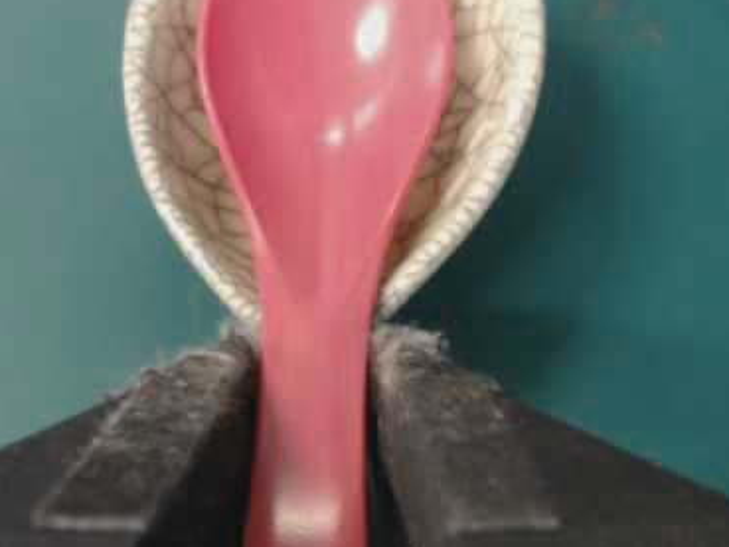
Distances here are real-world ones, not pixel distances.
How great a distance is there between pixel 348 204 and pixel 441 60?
0.090 feet

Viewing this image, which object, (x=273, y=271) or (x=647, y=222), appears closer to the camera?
(x=273, y=271)

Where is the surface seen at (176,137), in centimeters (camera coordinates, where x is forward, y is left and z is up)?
(19.3, 2.8, 2.0)

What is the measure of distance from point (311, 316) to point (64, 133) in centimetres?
6.8

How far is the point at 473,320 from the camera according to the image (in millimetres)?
198

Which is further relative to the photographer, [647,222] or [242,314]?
[647,222]

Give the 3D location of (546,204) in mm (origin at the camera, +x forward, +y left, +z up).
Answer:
(210, -30, 11)

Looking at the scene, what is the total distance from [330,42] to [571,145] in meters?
0.046

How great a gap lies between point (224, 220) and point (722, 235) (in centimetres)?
7.9

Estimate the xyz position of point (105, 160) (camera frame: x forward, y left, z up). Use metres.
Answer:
(0.215, 0.043, 0.019)

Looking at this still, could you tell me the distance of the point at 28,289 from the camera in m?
0.201

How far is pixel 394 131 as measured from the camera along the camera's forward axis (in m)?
0.193

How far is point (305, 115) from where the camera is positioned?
19.6 centimetres

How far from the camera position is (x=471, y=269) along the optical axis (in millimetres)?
203

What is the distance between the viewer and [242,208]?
0.613 ft

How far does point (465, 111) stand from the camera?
0.199 m

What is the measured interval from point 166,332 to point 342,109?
0.043 metres

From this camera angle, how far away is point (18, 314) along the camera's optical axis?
0.199 m

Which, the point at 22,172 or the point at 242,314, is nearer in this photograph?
the point at 242,314

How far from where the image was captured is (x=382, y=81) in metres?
0.197

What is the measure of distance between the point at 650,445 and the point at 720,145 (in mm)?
58
